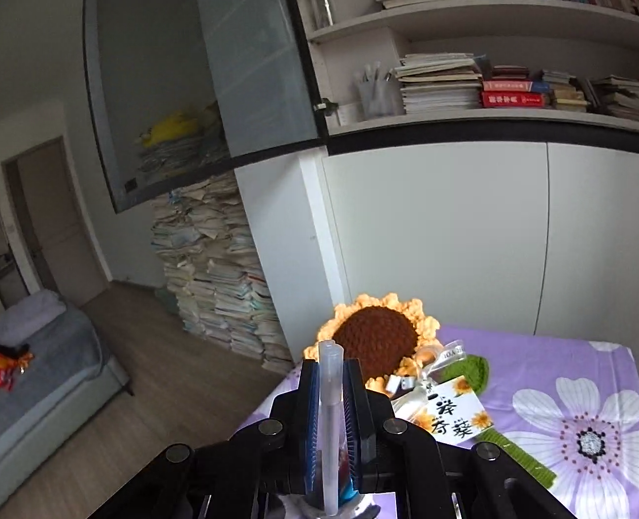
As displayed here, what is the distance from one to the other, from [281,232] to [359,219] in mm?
213

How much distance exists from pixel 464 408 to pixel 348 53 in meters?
0.78

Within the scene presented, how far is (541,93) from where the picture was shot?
413 mm

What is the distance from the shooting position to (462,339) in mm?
458

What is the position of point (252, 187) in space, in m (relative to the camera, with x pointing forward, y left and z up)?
(0.797, 0.183, 0.196)

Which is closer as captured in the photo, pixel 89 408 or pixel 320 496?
pixel 320 496

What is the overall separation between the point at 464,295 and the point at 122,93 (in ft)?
2.62

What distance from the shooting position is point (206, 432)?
972mm

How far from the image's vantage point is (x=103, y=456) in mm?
847

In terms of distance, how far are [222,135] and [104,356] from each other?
1211 millimetres

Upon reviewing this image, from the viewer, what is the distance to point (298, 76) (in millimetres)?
634

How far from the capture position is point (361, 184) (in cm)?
69.9

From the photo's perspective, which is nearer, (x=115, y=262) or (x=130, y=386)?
(x=130, y=386)

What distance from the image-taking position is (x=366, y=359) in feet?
1.29

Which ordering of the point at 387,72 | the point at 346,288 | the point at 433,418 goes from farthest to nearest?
the point at 346,288 > the point at 387,72 > the point at 433,418

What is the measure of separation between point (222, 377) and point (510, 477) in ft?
4.61

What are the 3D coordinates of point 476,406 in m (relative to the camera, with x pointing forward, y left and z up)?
(0.297, -0.189, -0.173)

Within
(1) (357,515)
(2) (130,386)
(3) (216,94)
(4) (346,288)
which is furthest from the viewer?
(2) (130,386)

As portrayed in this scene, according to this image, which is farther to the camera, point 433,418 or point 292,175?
point 292,175

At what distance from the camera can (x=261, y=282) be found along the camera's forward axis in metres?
1.11

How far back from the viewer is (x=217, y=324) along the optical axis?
4.684 feet

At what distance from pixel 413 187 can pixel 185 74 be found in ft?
1.68

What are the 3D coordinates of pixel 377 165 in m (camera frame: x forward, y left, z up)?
(0.656, -0.128, 0.215)
